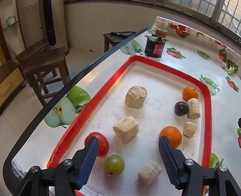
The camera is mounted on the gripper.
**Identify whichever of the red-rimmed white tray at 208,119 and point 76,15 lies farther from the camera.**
Point 76,15.

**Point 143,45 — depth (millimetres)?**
386 mm.

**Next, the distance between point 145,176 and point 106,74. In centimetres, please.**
20.8 cm.

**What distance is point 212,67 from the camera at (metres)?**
0.377 m.

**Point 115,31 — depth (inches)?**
57.0 in.

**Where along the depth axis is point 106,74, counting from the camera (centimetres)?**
25.9 cm.

